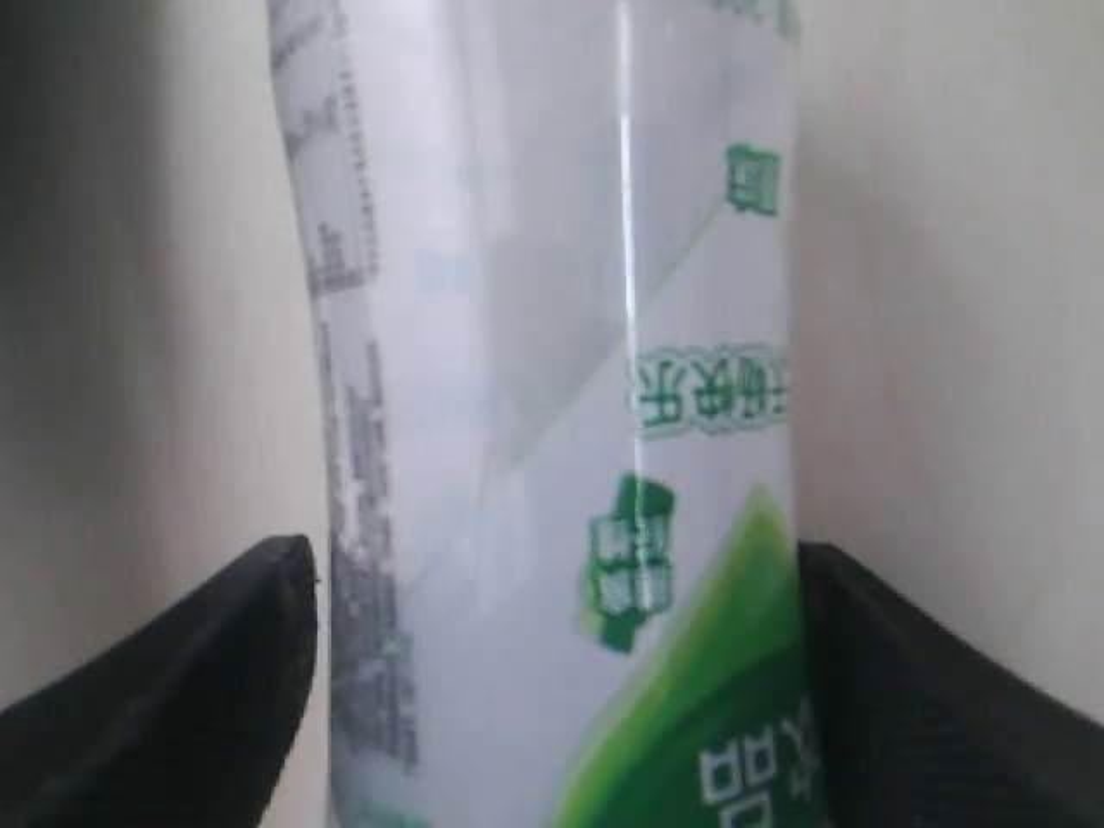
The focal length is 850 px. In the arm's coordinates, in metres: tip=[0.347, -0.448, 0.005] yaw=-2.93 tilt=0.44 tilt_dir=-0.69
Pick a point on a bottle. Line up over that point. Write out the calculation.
Bottle: pixel (552, 433)
Where the gripper would land: (560, 601)
Gap right in the image: about 0.010 m
Gap up in the image: about 0.028 m
Image right, in the arm's axes = (cos(yaw), sin(yaw)) = (cos(-2.93), sin(-2.93)) = (-0.978, -0.210)
Image up, in the arm's axes = (-sin(yaw), cos(yaw)) = (0.210, -0.978)
Move = gap right * image right + gap up * image up = 0.010 * (-0.978, -0.210) + 0.028 * (0.210, -0.978) = (-0.004, -0.029) m
New position = tip + move = (0.347, -0.448) + (-0.004, -0.029) = (0.343, -0.477) m
Distance to move = sqrt((-0.004)^2 + (-0.029)^2) = 0.029 m
Lined up to begin with (within 0.02 m)? 0.029 >= 0.02, so no
